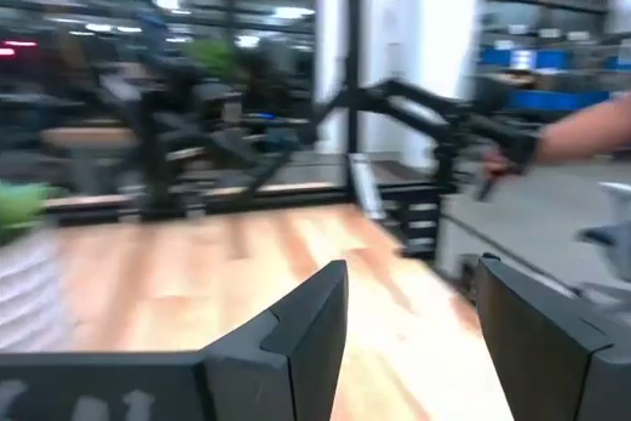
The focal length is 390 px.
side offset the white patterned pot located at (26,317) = 11.2 in left
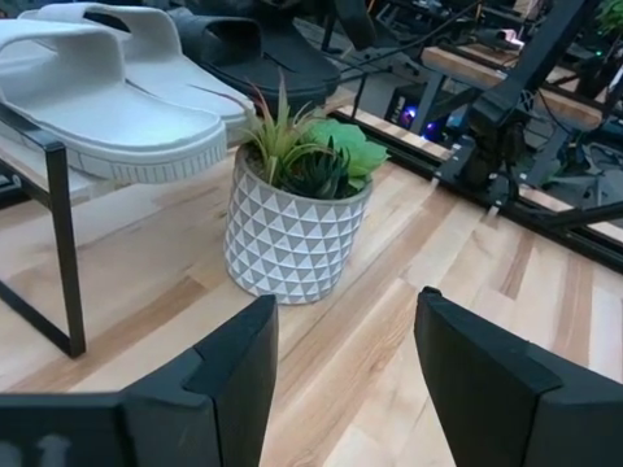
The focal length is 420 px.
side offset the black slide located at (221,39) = 3.8 in left
